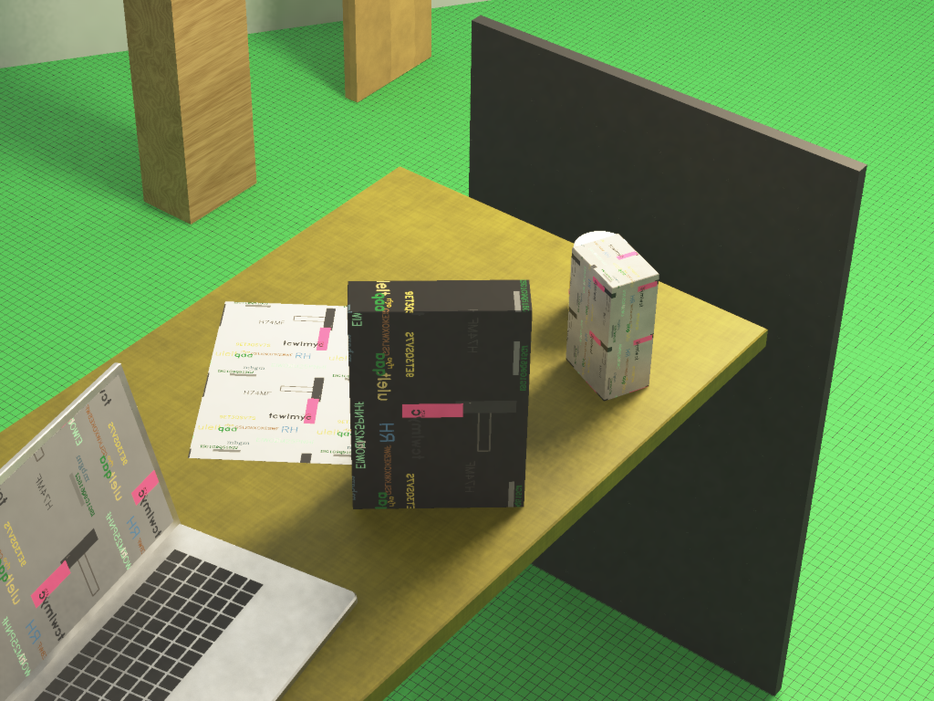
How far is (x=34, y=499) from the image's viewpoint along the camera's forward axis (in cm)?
194.4

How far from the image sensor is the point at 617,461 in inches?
88.58

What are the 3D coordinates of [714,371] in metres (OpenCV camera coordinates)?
(0.298, 0.025, 2.382)

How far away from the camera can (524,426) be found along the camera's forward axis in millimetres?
2115

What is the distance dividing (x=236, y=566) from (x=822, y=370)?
94.2 centimetres

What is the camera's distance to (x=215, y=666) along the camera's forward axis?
1979 millimetres

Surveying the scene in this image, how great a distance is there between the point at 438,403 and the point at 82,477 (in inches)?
14.82

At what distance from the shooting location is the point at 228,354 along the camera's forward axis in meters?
2.393

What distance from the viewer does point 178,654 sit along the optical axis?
1.989 m

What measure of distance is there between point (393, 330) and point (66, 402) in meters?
0.496

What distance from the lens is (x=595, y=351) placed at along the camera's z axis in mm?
2316

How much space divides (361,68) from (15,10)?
31.39 inches

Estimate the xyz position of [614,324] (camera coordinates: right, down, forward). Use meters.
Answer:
(0.169, -0.030, 2.266)

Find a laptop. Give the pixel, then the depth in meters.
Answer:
[137, 578], 2.075 meters

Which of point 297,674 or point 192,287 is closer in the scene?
point 297,674

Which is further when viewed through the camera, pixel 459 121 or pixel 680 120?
pixel 459 121

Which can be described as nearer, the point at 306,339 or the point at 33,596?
the point at 33,596

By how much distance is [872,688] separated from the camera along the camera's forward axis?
3069 mm
